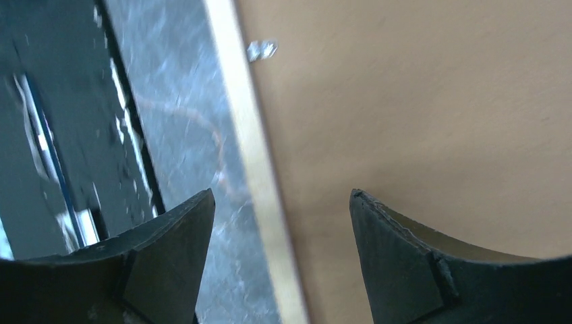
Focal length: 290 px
Euclidean distance to the rail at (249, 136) from fingertips: 4 centimeters
forward gap from the jaw tips along the gripper's axis to the hardboard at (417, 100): 5 centimeters
the hardboard left/right of gripper: right
